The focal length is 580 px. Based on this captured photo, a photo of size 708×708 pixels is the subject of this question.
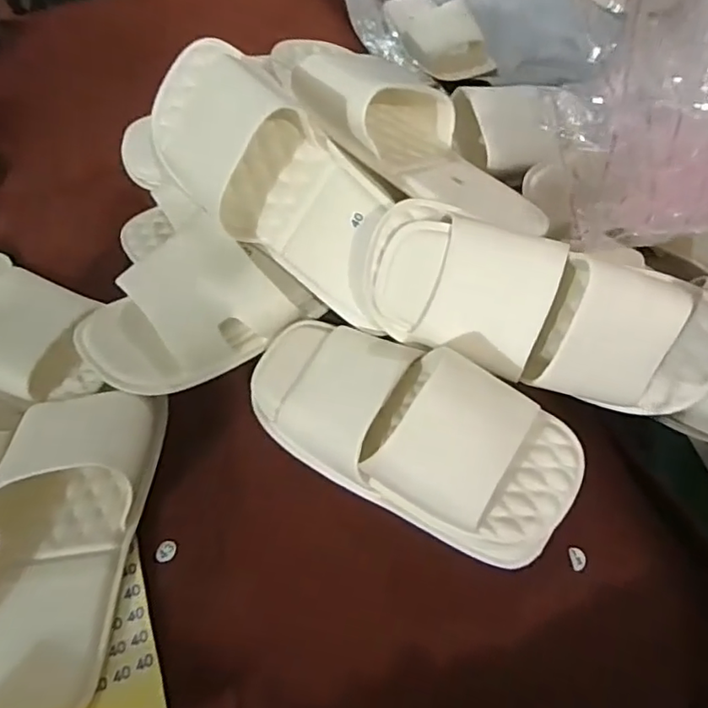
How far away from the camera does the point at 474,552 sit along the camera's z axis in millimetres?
358

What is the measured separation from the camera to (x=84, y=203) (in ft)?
1.96

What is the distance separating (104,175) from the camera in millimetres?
622

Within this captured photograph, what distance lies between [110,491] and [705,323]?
410 millimetres

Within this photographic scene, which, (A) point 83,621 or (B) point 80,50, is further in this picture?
(B) point 80,50

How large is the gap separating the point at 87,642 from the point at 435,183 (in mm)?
381

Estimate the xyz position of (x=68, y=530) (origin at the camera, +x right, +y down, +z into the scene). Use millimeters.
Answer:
(-185, 114, 411)

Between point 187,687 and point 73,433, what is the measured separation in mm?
184

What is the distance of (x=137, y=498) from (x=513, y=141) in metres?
0.41

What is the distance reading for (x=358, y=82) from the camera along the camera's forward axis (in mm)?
451

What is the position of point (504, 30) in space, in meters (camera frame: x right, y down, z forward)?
(0.224, -0.481, 0.814)

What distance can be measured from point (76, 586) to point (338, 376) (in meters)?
0.20

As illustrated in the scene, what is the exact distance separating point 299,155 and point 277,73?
9.5cm

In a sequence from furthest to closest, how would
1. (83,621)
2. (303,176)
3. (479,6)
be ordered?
(479,6)
(303,176)
(83,621)

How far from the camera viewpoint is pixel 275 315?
45.6cm

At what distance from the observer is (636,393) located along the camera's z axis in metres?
0.37

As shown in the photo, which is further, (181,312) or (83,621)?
(181,312)

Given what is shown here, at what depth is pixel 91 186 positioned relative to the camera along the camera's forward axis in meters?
0.61

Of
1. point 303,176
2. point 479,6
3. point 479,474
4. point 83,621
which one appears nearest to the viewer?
point 479,474

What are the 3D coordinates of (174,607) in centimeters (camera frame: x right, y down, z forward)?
(-11.1, 15.8, 39.0)

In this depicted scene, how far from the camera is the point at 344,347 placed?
417 mm

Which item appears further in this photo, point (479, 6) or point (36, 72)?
point (479, 6)

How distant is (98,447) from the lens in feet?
1.42
